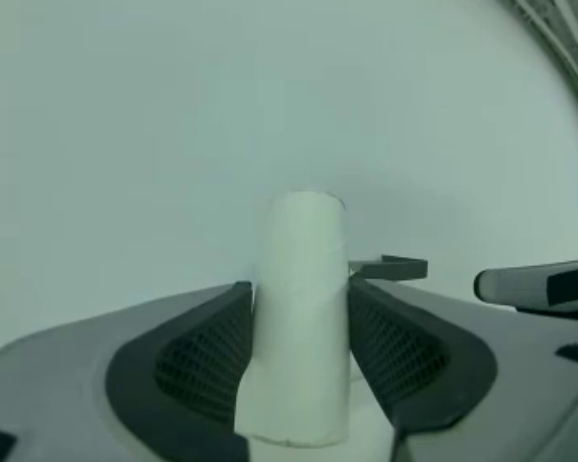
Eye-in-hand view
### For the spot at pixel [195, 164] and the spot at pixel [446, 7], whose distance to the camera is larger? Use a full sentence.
In this photo, of the spot at pixel [195, 164] and the spot at pixel [446, 7], the more distant one is the spot at pixel [446, 7].

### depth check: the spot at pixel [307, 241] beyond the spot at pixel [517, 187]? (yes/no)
no

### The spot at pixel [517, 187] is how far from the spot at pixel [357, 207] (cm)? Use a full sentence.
Measured in 3D, the distance from the spot at pixel [357, 207] to the spot at pixel [517, 187] is 62.3 centimetres.

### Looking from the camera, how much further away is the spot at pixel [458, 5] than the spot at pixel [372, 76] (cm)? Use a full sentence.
The distance from the camera to the spot at pixel [458, 5] exceeds that to the spot at pixel [372, 76] by 18.2 centimetres.

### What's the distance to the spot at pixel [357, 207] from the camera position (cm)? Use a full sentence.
The camera sees the spot at pixel [357, 207] at a depth of 36.4 centimetres.

